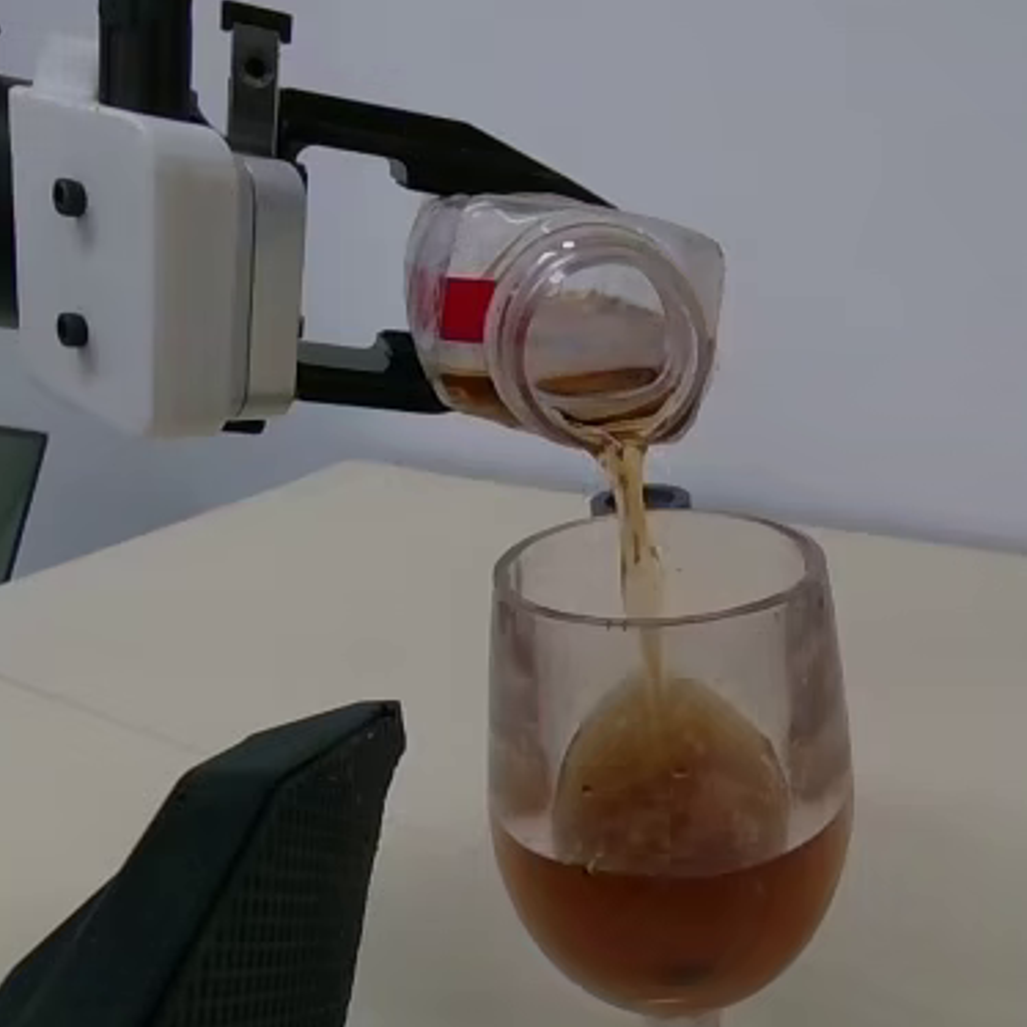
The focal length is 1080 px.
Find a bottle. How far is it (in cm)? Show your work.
Position in the image: (564, 317)
Endpoints: (408, 285), (713, 355)
Size in pixels = √((713 − 408)² + (355 − 285)²) = 313 px
Physical size ≈ 5.6 cm
Depth = focal length × physical size ÷ size in pixels = 1080 × 5.6 ÷ 313 = 19.3 cm
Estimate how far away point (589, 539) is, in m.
0.207
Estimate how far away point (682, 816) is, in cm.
18.5
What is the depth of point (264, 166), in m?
0.167
